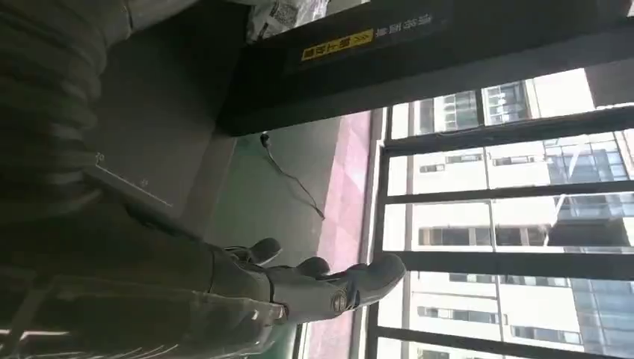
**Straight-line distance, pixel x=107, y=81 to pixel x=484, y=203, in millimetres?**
The distance of pixel x=107, y=81 from pixel x=484, y=203 is about 2724 mm.

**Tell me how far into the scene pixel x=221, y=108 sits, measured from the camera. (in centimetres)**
From where the picture was taken, pixel x=221, y=108 is about 41.7 cm away.

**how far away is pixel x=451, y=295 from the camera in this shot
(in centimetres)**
The camera is separated from pixel x=451, y=295 by 233.5 cm.

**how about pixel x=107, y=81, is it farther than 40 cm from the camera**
No.

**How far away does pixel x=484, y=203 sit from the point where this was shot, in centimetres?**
The estimated depth of pixel x=484, y=203 from the camera is 254.1 cm.

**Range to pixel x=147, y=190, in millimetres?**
The range from the camera to pixel x=147, y=190 is 319 mm.

